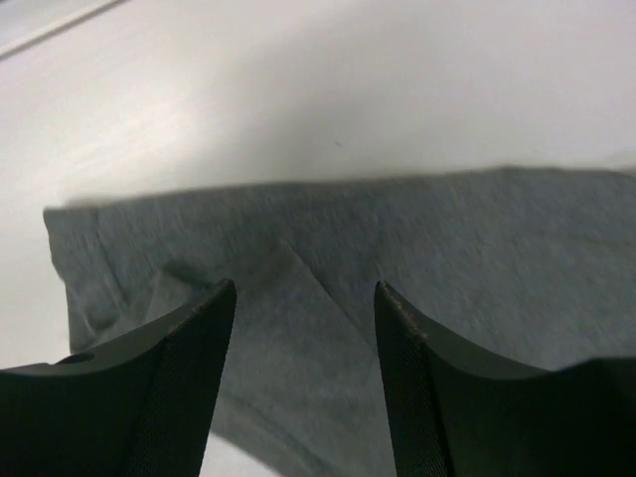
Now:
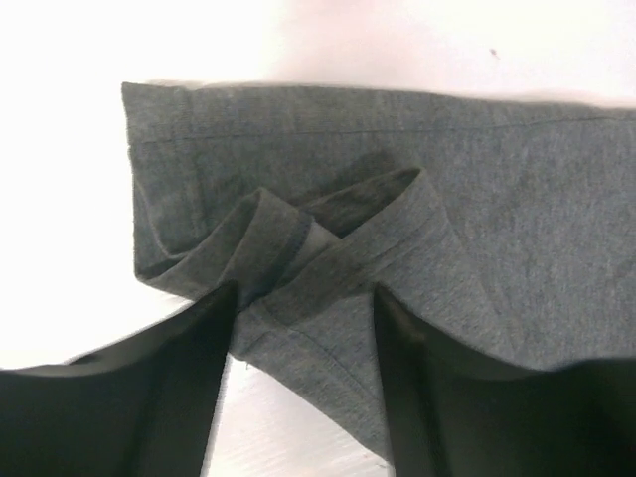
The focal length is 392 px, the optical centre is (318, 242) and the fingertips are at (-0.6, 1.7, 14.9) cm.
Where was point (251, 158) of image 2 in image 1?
[153, 249]
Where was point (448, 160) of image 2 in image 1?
[316, 230]
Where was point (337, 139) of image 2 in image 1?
[218, 227]
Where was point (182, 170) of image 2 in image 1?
[97, 267]
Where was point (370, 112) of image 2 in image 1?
[242, 202]
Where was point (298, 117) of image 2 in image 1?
[184, 214]
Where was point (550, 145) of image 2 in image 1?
[392, 208]
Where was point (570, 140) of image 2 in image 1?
[407, 203]
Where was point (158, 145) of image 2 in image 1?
[73, 251]
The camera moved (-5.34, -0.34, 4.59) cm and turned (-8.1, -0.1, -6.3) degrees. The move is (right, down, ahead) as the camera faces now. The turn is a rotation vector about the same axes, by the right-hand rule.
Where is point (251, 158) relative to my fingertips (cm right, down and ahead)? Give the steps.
Match in image 1: (153, 249)
Lens distortion: small
With the camera's turn undone = (153, 249) rotated by (8.1, 0.1, 6.3) degrees = (155, 175)
Disparity in x = 155 − 251 = -96 px
Pixels from centre = 155 − 318 = -163 px
Depth = (focal length × move right − pixels from centre × move ahead) ÷ disparity = (392 × (-5.34) − (-163) × 4.59) ÷ (-96) = (-2093.28 − (-748.17)) ÷ (-96) = -1345.11 ÷ (-96) = 14.0 cm
Right of the camera = (x − centre x) × depth ÷ focal length = (251 − 318) × 14.0 ÷ 392 = -2.4 cm
Down from the camera = (y − centre y) × depth ÷ focal length = (158 − 242) × 14.0 ÷ 392 = -3.0 cm
Offset = (right, down, depth) − fingertips = (-2.4, -3.0, 14.0) − (-0.6, 1.7, 14.9) = (-1.8, -4.7, -0.9) cm
Between the fingers? no
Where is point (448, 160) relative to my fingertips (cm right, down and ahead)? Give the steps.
Match in image 1: (316, 230)
Lens distortion: small
With the camera's turn undone = (316, 230) rotated by (8.1, 0.1, 6.3) degrees = (321, 174)
Disparity in x = 321 − 448 = -127 px
Pixels from centre = 321 − 318 = 3 px
Depth = (focal length × move right − pixels from centre × move ahead) ÷ disparity = (392 × (-5.34) − 3 × 4.59) ÷ (-127) = (-2093.28 − 13.77) ÷ (-127) = -2107.05 ÷ (-127) = 16.6 cm
Right of the camera = (x − centre x) × depth ÷ focal length = (448 − 318) × 16.6 ÷ 392 = 5.5 cm
Down from the camera = (y − centre y) × depth ÷ focal length = (160 − 242) × 16.6 ÷ 392 = -3.5 cm
Offset = (right, down, depth) − fingertips = (5.5, -3.5, 16.6) − (-0.6, 1.7, 14.9) = (6.1, -5.2, 1.7) cm
Between the fingers? no
